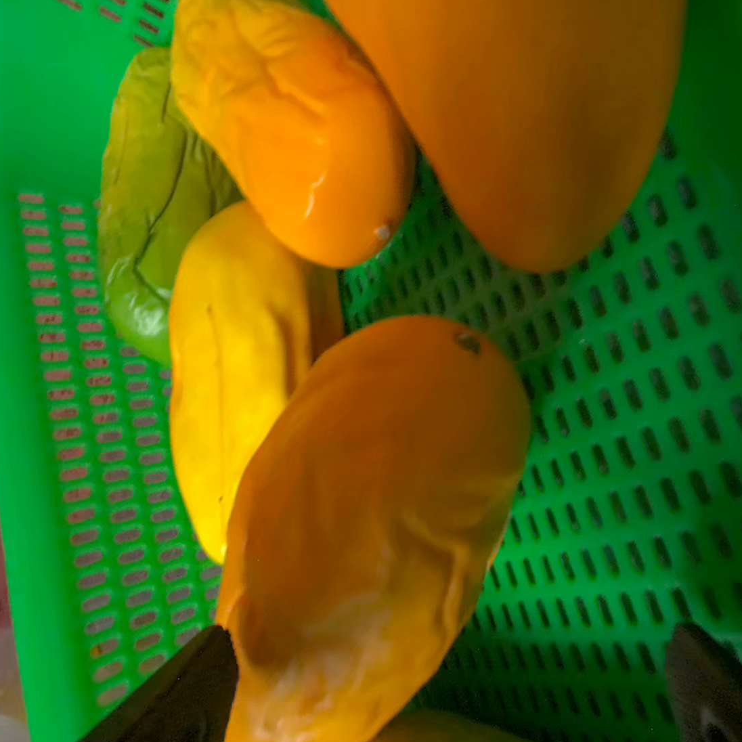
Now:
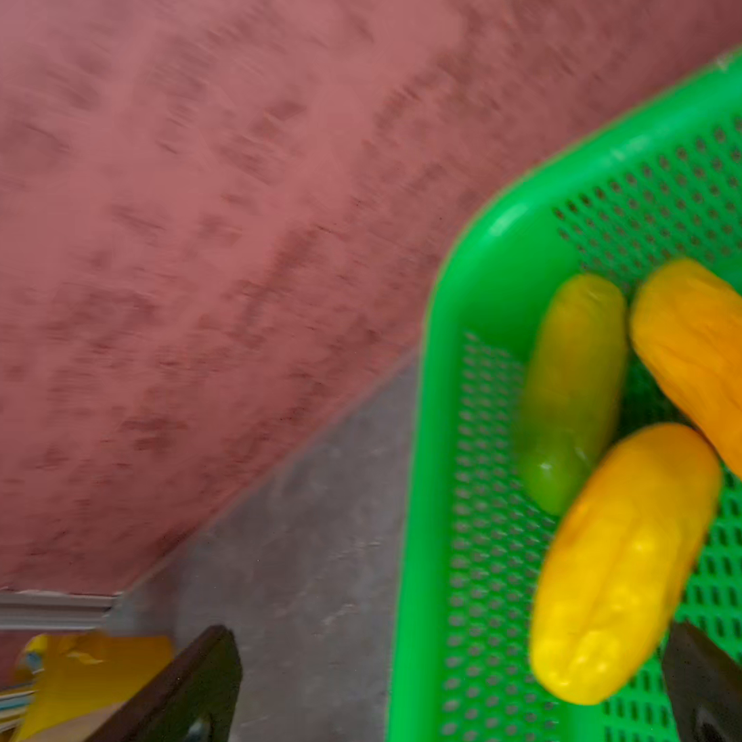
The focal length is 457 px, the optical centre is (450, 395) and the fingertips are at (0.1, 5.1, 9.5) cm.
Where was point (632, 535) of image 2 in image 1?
[222, 349]
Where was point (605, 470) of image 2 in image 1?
[176, 290]
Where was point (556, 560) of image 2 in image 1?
[174, 429]
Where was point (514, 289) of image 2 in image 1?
[64, 109]
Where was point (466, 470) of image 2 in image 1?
[55, 346]
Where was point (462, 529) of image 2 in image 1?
[67, 412]
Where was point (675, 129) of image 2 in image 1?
out of view
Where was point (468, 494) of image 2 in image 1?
[63, 367]
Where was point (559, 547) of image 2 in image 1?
[173, 412]
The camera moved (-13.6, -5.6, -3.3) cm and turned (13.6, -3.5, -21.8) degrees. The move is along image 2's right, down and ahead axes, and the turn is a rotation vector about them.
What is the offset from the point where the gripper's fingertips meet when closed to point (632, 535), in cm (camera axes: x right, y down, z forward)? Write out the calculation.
Match in image 1: (222, 349)
Lens distortion: small
Without the rotation = (222, 349) rotated by (-13.6, 3.5, 21.8) degrees = (270, 382)
Disparity in x = 270 - 632 = -362 px
Pixels from centre = 270 - 450 = -180 px
Depth = (focal length × move right - pixels from centre × move ahead) / disparity = (457 × (-13.6) - (-180) × (-3.3)) / (-362) = (-6215.2 - 594) / (-362) = -6809.2 / (-362) = 18.8 cm
Right of the camera ≈ 7.5 cm
Down from the camera ≈ 5.4 cm
Offset = (right, down, depth) - fingertips = (7.5, 5.4, 18.8) - (0.1, 5.1, 9.5) = (7.4, 0.3, 9.3) cm
Between the fingers? no
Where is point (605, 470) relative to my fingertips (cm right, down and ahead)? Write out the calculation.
Match in image 1: (176, 290)
Lens distortion: small
Without the rotation = (176, 290) rotated by (-13.6, 3.5, 21.8) degrees = (258, 318)
Disparity in x = 258 - 605 = -347 px
Pixels from centre = 258 - 450 = -192 px
Depth = (focal length × move right - pixels from centre × move ahead) / disparity = (457 × (-13.6) - (-192) × (-3.3)) / (-347) = (-6215.2 - 633.6) / (-347) = -6848.8 / (-347) = 19.7 cm
Right of the camera ≈ 6.7 cm
Down from the camera ≈ 3.0 cm
Offset = (right, down, depth) - fingertips = (6.7, 3.0, 19.7) - (0.1, 5.1, 9.5) = (6.6, -2.1, 10.2) cm
Between the fingers? no
